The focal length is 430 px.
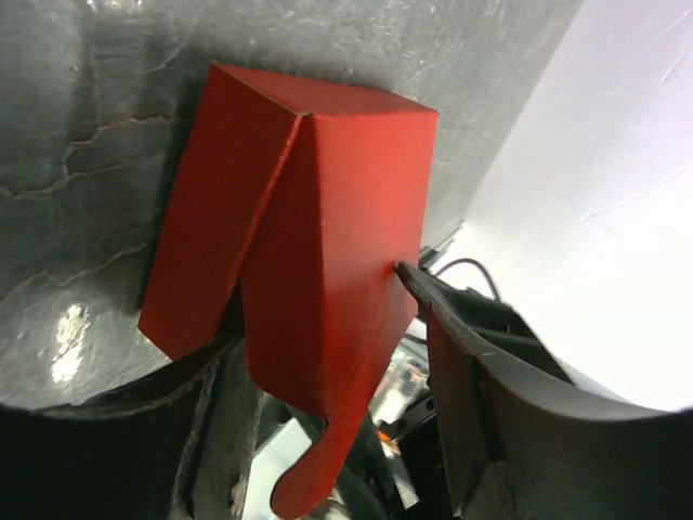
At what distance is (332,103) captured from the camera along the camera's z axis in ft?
0.357

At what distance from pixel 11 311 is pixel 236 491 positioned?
0.215ft

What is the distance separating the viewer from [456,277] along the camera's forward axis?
861 mm

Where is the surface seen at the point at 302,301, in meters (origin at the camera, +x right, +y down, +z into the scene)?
(-0.013, 0.010, 0.106)

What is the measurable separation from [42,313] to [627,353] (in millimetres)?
902

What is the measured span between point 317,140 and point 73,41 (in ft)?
0.151

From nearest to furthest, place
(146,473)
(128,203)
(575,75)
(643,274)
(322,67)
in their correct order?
1. (146,473)
2. (128,203)
3. (322,67)
4. (575,75)
5. (643,274)

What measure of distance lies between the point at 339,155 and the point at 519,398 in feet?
0.214

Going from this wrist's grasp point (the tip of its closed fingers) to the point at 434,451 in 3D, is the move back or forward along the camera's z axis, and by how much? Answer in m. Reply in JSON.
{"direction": "forward", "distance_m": 0.073}

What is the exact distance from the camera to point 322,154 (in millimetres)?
93

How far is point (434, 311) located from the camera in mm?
138

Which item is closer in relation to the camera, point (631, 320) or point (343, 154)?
point (343, 154)

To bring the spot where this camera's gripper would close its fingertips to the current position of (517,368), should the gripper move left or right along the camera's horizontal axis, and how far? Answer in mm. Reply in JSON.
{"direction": "right", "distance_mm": 37}

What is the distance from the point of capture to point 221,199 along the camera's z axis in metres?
0.101

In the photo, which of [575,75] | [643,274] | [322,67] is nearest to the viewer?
[322,67]

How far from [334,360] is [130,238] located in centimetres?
6.2

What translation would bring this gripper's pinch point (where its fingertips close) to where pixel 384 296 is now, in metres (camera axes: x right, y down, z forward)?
(0.015, -0.006, 0.014)

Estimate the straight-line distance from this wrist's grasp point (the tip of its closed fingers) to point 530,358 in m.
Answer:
0.090

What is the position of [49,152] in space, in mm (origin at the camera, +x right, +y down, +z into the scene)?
(-57, -20, 78)

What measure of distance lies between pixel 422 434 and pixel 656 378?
0.754 meters

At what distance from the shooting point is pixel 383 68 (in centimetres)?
17.9

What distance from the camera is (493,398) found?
0.078 metres

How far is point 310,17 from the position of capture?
0.120m

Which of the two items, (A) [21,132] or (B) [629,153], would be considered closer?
(A) [21,132]

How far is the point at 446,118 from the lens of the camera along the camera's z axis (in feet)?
1.018

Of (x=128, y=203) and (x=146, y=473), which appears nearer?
(x=146, y=473)

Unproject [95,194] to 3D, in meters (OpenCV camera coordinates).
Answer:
(-0.056, -0.015, 0.092)
